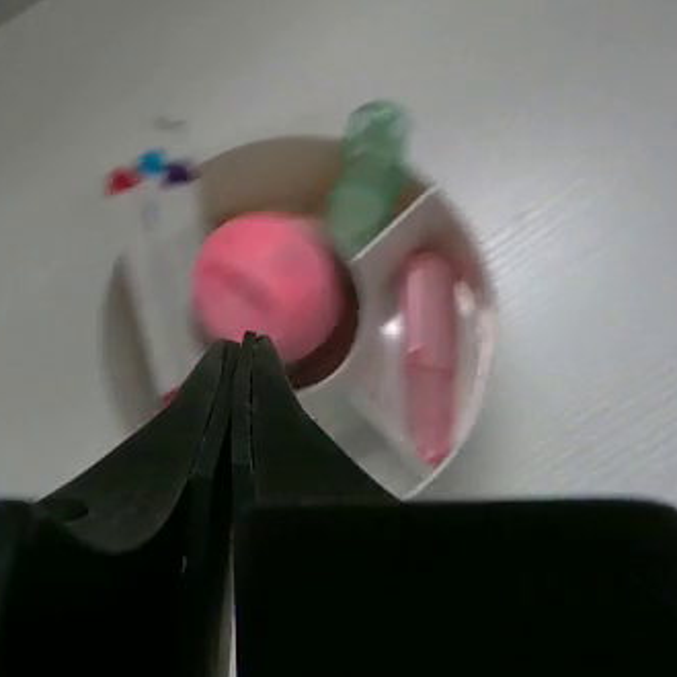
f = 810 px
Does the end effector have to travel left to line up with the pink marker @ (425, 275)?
no

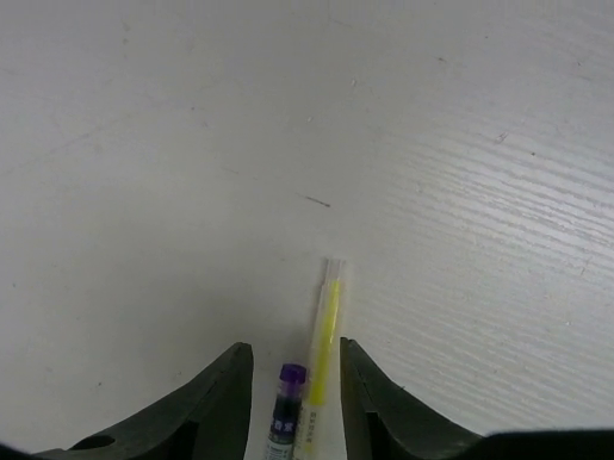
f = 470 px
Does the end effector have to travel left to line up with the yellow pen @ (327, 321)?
no

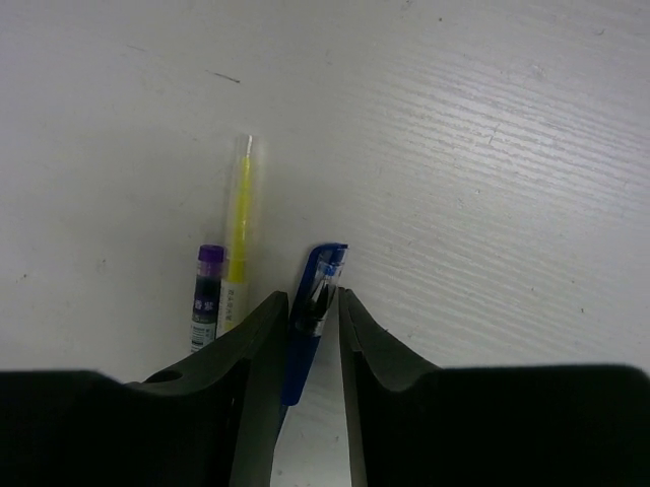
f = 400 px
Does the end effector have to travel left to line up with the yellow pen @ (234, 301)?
yes

